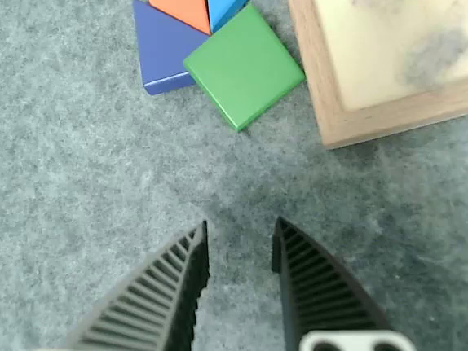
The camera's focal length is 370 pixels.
If the blue triangle seen at (167,41)'s image x-coordinate (increasing rightward) were mistakenly reported using the green square's, would the value be too small or too large?
too large
Treated as a south-up map, would the green square lie to the north of the orange triangle seen at (187,6)?
yes
If you slide a sheet of paper down over the printed photo from its top edge, which of the orange triangle seen at (187,6) or the green square gets hidden first?
the orange triangle
After rotating the image 360 degrees, is the green square on the left or right of the blue triangle seen at (167,41)?
right
